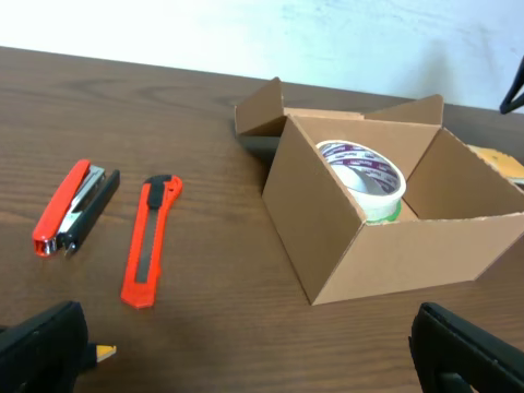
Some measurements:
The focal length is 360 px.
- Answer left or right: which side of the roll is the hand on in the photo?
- Left.
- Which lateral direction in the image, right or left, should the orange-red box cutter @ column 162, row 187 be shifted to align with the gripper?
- Right.
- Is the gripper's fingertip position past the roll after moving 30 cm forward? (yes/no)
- Yes.
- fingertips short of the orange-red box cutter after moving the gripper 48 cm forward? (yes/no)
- No.
